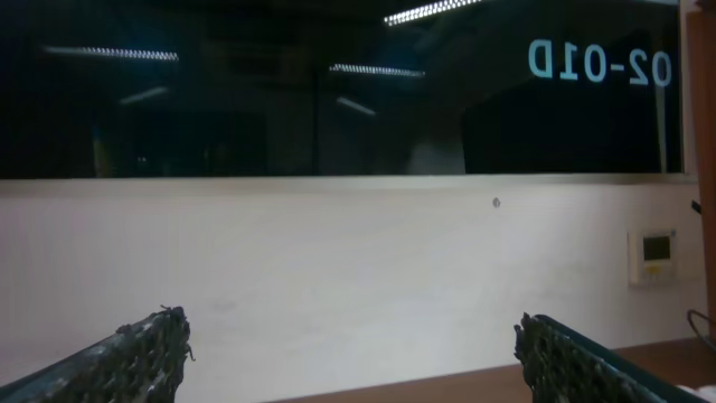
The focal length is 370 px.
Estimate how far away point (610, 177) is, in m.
0.809
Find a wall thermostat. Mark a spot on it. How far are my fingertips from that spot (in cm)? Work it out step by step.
Where the fingertips would meet: pixel (355, 330), depth: about 9.5 cm
Wall thermostat: pixel (652, 244), depth: about 81.7 cm
Forward = object depth - fingertip depth = 81.7 - 9.5 = 72.2 cm
Right of the fingertips: about 66.9 cm
Down from the fingertips: about 6.3 cm
Straight-line distance = sqrt(forward^2 + right^2 + down^2) = sqrt(72.2^2 + 66.9^2 + 6.3^2) = 98.6 cm
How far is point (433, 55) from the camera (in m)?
0.716
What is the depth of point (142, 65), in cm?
58.4
